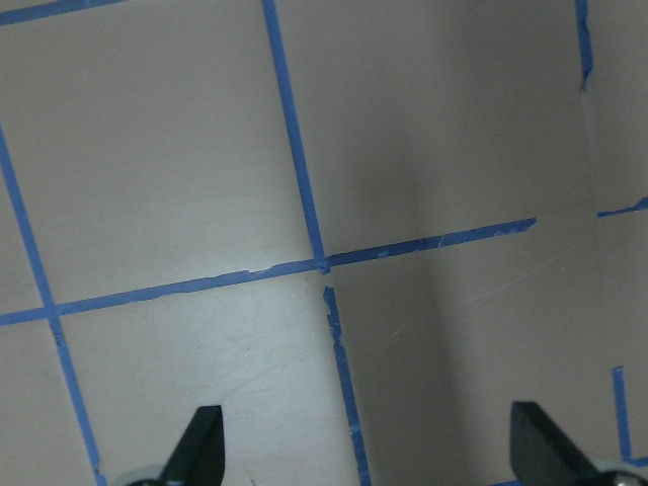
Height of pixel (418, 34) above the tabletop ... 0.0 cm.
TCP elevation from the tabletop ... 24.8 cm.
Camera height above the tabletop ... 39.7 cm.
